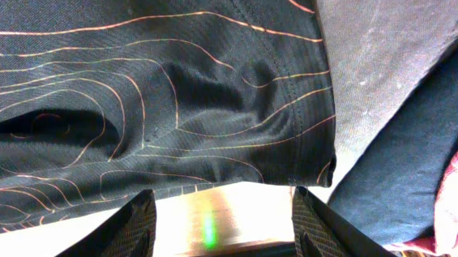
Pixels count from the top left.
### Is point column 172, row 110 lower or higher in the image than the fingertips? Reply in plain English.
In the image, point column 172, row 110 appears higher than the fingertips.

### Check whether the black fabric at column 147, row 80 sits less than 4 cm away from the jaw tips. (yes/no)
no

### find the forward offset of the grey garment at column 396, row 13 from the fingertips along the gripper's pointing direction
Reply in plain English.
About 2.8 cm, forward only.

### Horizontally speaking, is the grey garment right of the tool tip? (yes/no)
yes

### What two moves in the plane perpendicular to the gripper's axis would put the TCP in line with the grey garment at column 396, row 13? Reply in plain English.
Shift 6.2 cm to the right and 6.5 cm up.

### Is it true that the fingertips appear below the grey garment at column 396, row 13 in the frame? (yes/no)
Yes.

